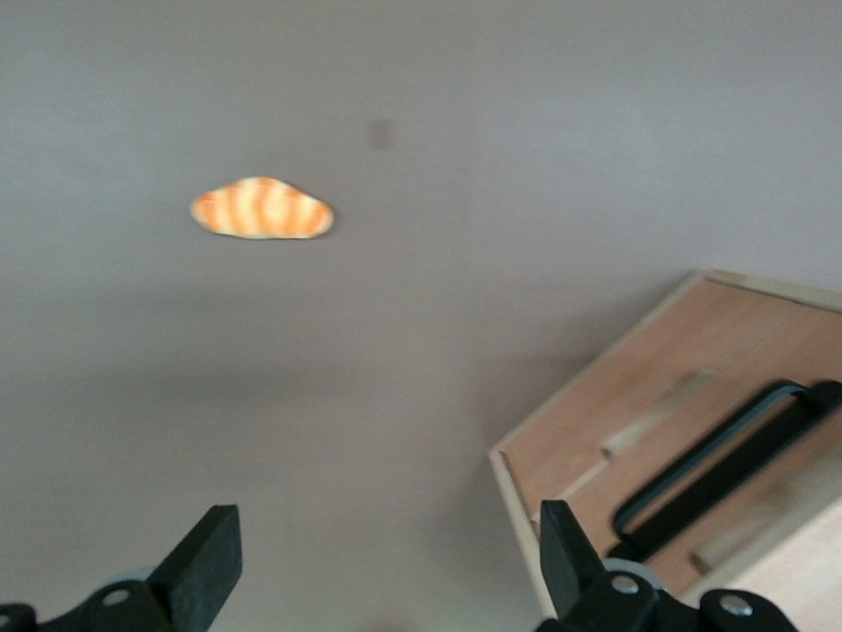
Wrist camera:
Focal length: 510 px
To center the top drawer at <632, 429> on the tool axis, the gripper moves 19.7 cm to the right and 8.9 cm down.
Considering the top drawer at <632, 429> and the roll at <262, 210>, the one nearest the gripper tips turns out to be the top drawer.
